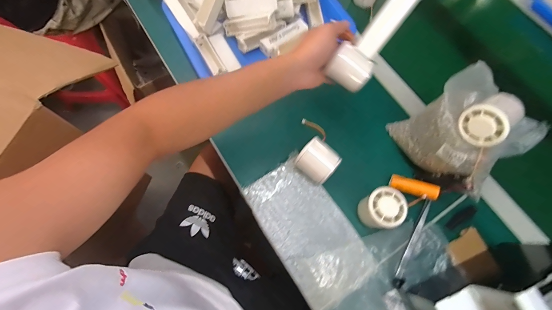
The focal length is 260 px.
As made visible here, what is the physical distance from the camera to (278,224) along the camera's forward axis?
0.428 metres

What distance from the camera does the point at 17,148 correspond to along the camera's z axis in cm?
35.6

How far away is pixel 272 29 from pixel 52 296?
1.648 feet

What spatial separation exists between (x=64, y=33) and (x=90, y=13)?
4.52 inches

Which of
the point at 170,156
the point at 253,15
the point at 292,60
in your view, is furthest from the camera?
the point at 170,156

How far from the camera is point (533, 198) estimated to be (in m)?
0.993

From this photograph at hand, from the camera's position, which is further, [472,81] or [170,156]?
[170,156]

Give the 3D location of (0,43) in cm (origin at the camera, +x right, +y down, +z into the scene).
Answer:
(-56.8, -22.9, 53.6)

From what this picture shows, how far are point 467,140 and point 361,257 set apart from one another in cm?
23.3

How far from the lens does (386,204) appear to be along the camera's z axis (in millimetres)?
390

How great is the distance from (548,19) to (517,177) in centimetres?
68.0

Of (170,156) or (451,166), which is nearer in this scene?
(451,166)

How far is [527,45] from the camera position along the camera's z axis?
907mm

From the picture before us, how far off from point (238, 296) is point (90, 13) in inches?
40.30

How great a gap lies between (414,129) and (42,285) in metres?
0.495

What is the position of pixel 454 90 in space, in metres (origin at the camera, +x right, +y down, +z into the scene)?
(0.266, -0.096, 0.387)

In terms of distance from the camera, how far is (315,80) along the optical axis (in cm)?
38.4

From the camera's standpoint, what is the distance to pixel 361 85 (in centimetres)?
38.9

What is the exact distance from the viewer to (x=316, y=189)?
45.1cm

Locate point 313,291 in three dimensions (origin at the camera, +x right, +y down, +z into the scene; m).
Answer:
(0.057, 0.206, 0.393)

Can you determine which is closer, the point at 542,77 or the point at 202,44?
the point at 202,44

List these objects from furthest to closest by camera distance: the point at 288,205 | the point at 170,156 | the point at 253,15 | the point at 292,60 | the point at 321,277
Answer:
the point at 170,156 → the point at 253,15 → the point at 288,205 → the point at 321,277 → the point at 292,60

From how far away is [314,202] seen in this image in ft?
1.451
